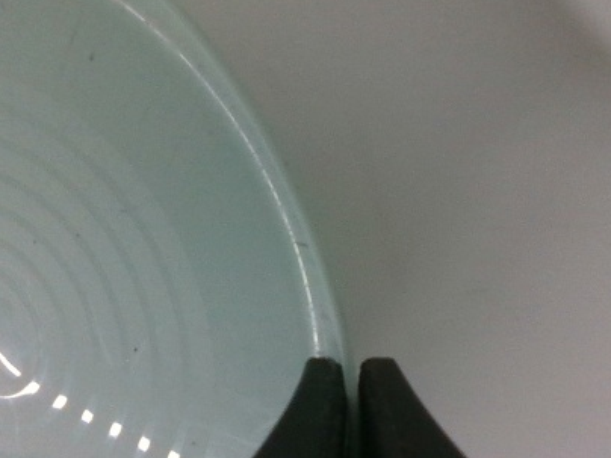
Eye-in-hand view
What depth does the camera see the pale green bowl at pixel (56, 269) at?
126 millimeters, roughly.
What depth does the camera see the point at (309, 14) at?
157 millimeters, roughly.
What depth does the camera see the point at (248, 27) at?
161 millimeters, roughly.
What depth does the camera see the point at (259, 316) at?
122 millimeters, roughly.
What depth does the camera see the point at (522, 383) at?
156 millimeters, roughly.
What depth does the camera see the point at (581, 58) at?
141 millimeters, roughly.
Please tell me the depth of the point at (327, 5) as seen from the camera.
The camera is 155 millimeters from the point at (327, 5).
